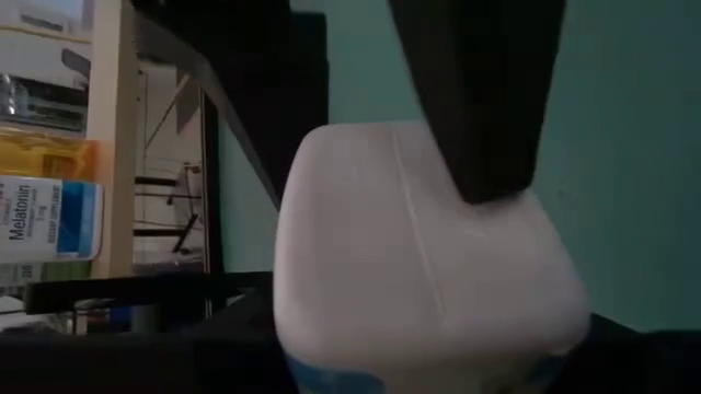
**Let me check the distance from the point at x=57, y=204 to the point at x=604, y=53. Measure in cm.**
Straight line: 30.9 cm.

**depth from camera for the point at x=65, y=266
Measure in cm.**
Maybe 22.7 cm.

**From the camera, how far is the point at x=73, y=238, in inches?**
Somewhere near 8.6 in.

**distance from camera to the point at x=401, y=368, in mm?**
I'd estimate 46 mm.

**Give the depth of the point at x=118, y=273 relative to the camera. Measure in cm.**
Roughly 20.6 cm from the viewpoint.

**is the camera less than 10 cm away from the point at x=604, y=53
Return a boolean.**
false

